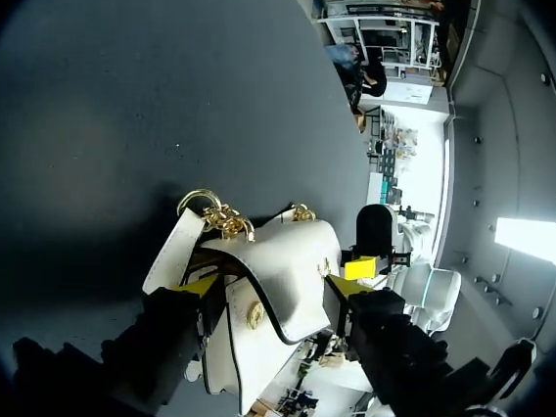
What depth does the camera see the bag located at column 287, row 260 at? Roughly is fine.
142 mm.
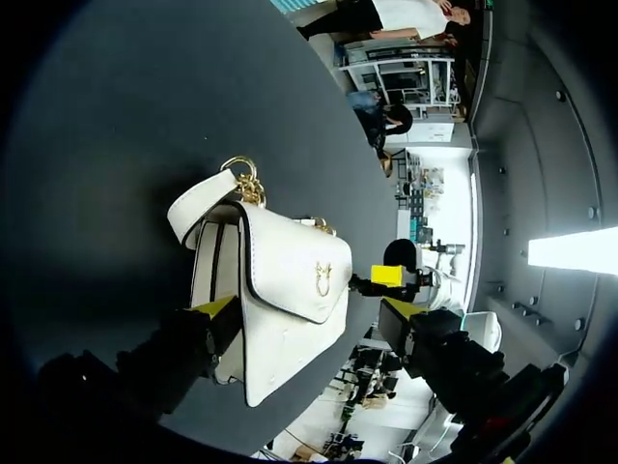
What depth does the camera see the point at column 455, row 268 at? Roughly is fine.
1330 mm.
